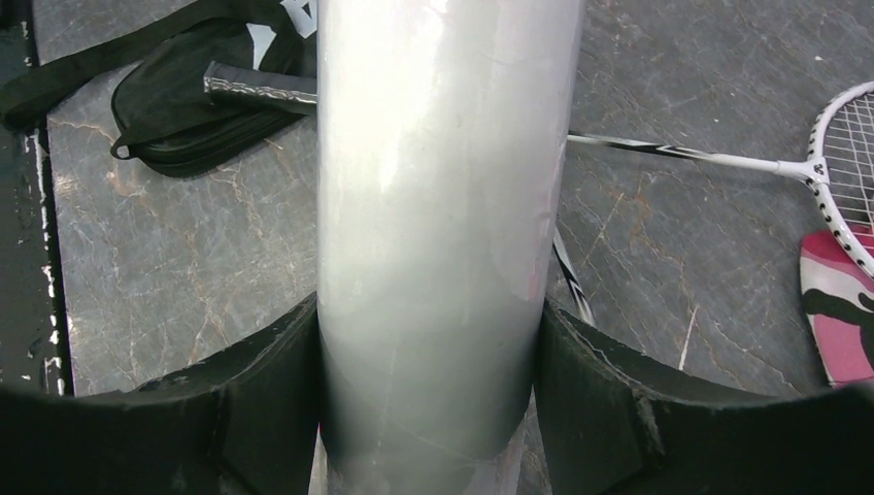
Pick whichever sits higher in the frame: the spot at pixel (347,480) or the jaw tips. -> The jaw tips.
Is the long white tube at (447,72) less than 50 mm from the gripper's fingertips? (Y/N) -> N.
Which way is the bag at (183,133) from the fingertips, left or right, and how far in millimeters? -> Left by 175 mm.
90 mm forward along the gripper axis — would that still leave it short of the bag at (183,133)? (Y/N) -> Y.
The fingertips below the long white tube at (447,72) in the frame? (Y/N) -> Y.
